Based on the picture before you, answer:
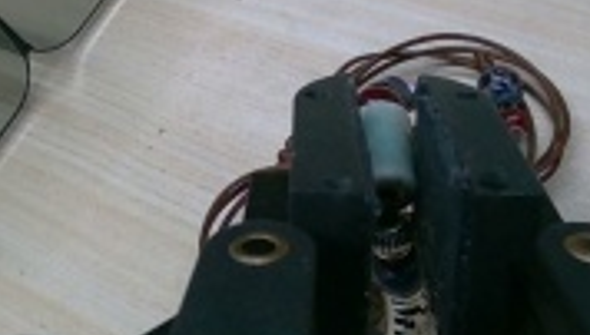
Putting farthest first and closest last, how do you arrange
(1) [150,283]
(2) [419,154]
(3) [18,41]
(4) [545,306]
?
1. (3) [18,41]
2. (1) [150,283]
3. (2) [419,154]
4. (4) [545,306]

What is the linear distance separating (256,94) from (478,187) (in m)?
0.107

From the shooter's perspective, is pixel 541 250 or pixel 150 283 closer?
pixel 541 250

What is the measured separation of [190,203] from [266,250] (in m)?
0.095

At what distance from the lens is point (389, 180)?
9.4 cm

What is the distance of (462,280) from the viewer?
3.03 inches

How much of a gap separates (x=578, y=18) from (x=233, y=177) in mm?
88

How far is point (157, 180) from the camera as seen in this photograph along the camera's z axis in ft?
0.568

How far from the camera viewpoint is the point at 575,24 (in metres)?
0.162

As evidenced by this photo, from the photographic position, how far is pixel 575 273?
0.067 metres

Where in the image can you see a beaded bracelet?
[402,147]

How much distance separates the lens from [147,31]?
0.196m

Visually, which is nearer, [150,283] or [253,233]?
[253,233]

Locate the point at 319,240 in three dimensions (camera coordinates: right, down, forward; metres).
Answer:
(0.003, 0.008, 0.077)

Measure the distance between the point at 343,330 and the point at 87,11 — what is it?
0.148m

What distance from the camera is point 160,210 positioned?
16.9cm

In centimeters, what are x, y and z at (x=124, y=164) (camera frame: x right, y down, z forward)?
(-4.1, -0.1, 17.8)

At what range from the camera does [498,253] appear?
7.6 centimetres
